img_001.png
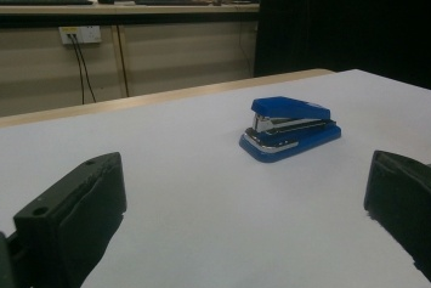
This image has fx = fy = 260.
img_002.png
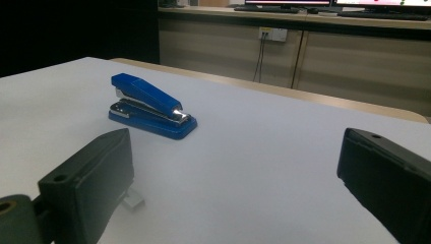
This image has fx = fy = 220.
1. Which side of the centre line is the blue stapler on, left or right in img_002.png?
left
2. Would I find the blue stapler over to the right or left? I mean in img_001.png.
right
